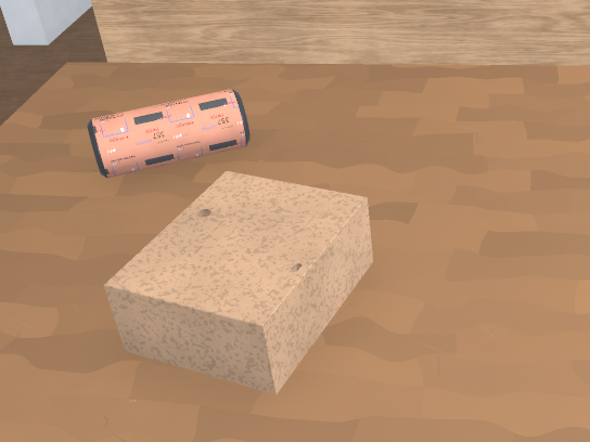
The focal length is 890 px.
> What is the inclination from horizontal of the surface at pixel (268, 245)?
0°
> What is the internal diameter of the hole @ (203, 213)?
11 mm
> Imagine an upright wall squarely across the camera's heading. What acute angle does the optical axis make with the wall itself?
56°
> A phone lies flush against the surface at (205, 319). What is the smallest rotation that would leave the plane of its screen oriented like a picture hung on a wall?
0°
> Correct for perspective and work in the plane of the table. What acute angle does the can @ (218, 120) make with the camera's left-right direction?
15°
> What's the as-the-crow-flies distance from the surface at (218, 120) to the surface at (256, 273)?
257 mm
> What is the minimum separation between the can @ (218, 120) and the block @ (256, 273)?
116 mm
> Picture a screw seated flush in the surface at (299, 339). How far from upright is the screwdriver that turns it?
90°
